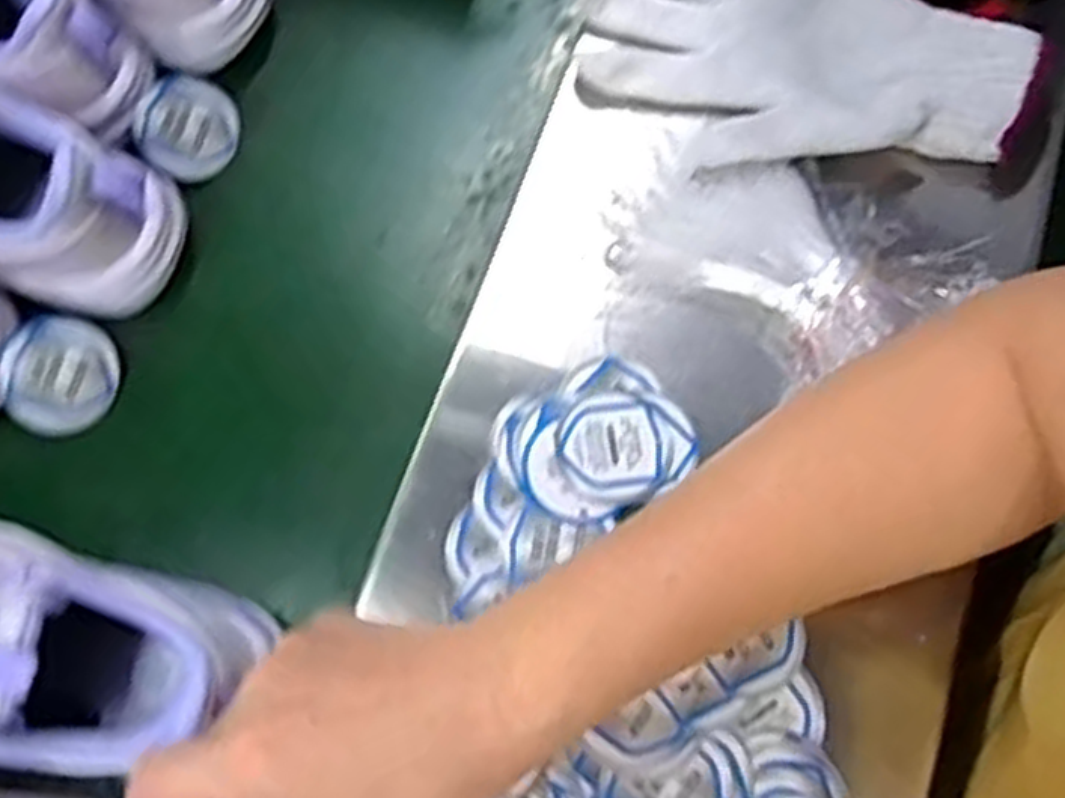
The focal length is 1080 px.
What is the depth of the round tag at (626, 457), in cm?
45.6
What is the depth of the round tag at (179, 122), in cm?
53.7
